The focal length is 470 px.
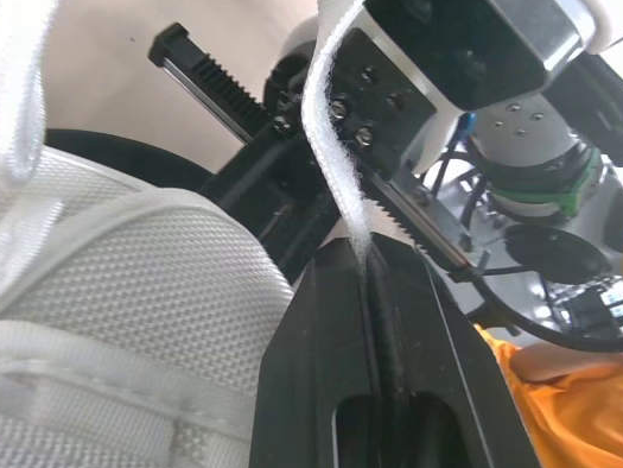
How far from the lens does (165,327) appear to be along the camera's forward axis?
7.6 centimetres

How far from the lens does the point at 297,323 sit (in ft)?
0.220

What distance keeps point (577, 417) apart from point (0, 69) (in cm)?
112.9

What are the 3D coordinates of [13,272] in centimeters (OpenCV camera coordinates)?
(-4.2, 0.5, 6.6)

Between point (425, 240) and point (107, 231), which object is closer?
point (107, 231)

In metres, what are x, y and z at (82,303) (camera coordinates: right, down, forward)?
(-0.034, 0.010, 0.070)

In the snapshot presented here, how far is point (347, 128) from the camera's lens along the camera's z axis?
0.381 feet

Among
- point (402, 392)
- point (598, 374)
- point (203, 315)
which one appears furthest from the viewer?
point (598, 374)

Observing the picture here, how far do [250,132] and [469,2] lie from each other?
7.9 cm

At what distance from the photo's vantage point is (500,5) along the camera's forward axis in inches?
3.19

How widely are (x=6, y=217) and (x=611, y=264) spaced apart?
11.88 inches

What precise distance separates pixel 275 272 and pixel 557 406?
110.8 centimetres

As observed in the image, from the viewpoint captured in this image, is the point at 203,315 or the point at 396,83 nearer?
the point at 203,315

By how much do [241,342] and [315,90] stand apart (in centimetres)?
4.9

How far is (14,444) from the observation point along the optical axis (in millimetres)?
60

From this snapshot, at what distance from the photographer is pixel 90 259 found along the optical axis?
0.241 ft

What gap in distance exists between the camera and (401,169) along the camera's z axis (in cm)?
12.5

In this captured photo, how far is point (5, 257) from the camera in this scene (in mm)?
67

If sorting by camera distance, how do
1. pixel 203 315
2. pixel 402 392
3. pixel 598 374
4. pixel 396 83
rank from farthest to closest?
pixel 598 374 → pixel 396 83 → pixel 203 315 → pixel 402 392

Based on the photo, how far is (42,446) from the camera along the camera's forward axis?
0.062 meters

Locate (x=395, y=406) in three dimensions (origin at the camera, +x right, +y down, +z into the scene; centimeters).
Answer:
(1.1, 2.1, 5.8)

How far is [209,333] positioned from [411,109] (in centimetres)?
7.9

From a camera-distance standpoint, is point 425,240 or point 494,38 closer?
point 494,38
